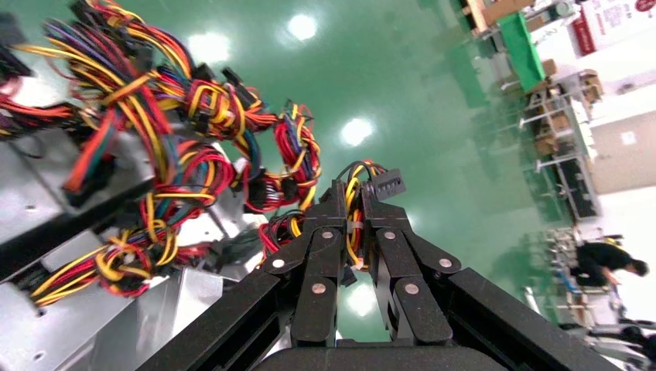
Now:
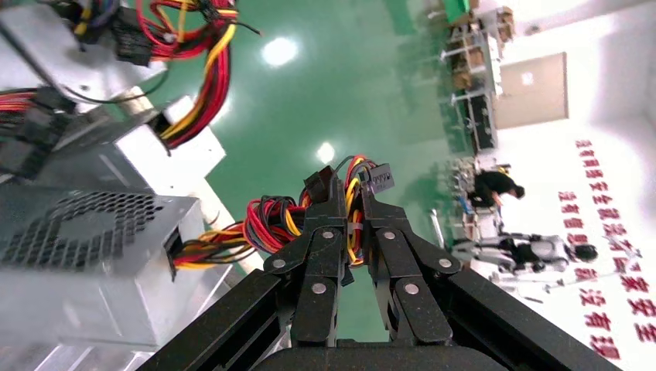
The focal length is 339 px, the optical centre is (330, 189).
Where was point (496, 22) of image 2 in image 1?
[579, 85]
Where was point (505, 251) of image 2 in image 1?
[632, 344]
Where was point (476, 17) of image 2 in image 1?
[554, 82]
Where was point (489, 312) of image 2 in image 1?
on the gripper
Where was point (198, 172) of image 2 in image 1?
hidden
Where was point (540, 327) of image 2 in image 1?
on the gripper
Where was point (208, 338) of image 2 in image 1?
on the gripper
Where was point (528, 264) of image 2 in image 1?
out of view
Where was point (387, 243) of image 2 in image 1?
on the gripper
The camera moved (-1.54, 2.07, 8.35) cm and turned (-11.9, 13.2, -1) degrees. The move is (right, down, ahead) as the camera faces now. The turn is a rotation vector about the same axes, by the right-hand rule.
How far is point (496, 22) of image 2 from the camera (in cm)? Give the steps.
Same point in image 1: (579, 85)
Lens distortion: small
Without the rotation = (579, 85) rotated by (11.9, -13.2, 1) degrees = (491, 25)
Parallax in x = 491 − 496 = -5 px, too small to triangulate
Estimated depth ≈ 493.0 cm
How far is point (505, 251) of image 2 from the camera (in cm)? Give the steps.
Same point in image 1: (632, 344)
Lens distortion: small
Without the rotation = (632, 344) rotated by (11.9, -13.2, 1) degrees = (499, 253)
Parallax in x = 499 − 505 = -6 px, too small to triangulate
Estimated depth ≈ 340.2 cm
